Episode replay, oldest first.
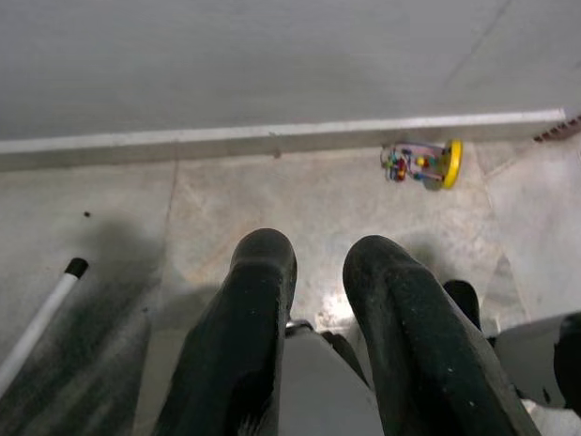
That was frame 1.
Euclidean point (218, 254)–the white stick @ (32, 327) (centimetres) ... 30.4
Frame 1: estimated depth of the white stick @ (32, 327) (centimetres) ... 58.9
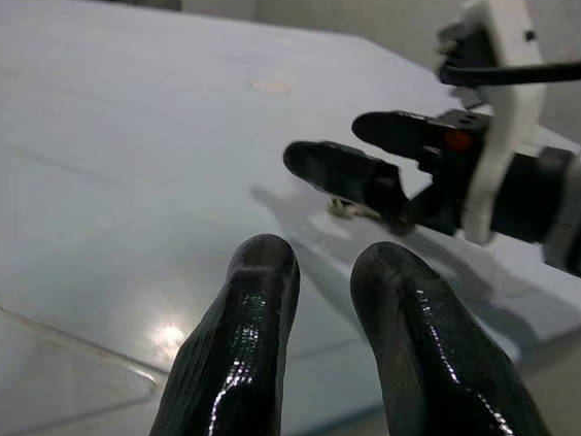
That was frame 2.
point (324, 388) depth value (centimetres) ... 17.7
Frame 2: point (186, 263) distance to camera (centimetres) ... 22.5
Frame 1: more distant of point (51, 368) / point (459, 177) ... point (459, 177)
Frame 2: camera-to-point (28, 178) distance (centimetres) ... 26.2
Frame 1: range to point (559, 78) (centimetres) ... 51.2
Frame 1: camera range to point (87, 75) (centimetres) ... 43.6
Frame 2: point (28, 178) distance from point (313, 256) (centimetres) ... 18.4
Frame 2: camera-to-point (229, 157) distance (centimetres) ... 33.5
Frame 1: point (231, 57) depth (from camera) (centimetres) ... 41.4
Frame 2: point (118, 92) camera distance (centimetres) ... 40.7
